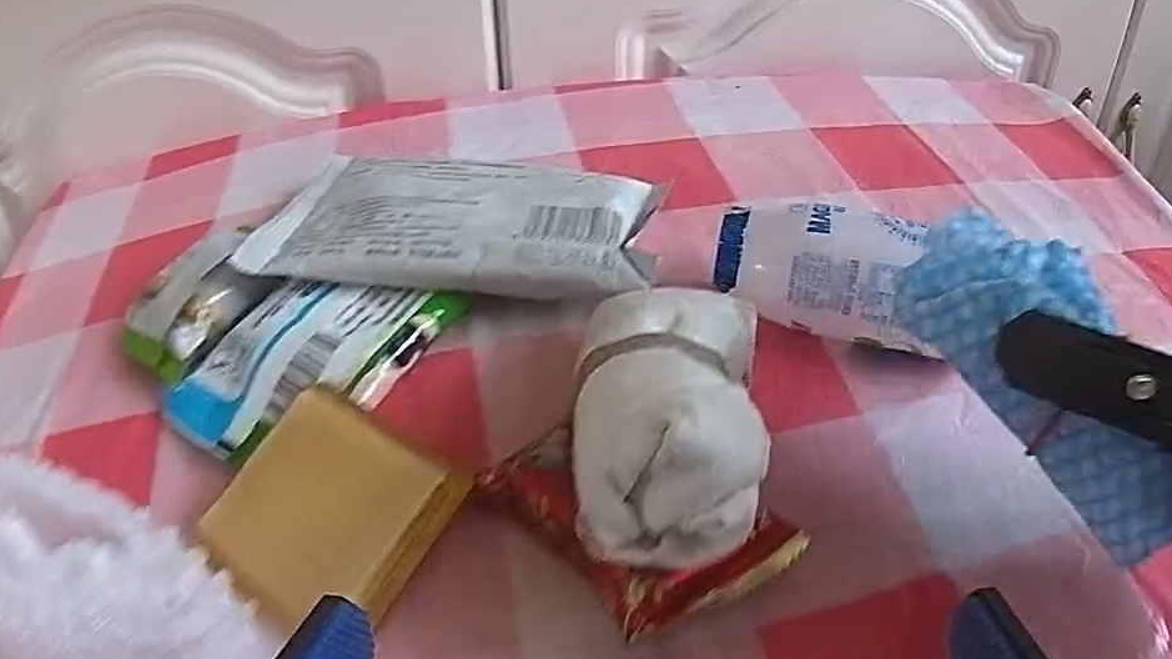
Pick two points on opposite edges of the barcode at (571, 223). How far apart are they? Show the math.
True size ≈ 3.1 cm
Edge pixels: (526, 222), (619, 226)
Size in the image = √((619 − 526)² + (226 − 222)²) = 93 px
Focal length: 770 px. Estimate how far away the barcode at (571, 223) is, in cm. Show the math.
Depth = focal length × true size ÷ size in the image = 770 × 3.1 ÷ 93 = 25.7 cm
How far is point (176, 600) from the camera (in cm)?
13.4
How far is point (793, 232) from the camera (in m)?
0.226
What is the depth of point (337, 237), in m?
0.234
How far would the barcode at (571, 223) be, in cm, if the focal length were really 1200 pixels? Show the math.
Depth = focal length × true size ÷ size in the image = 1200 × 3.1 ÷ 93 = 40.0 cm
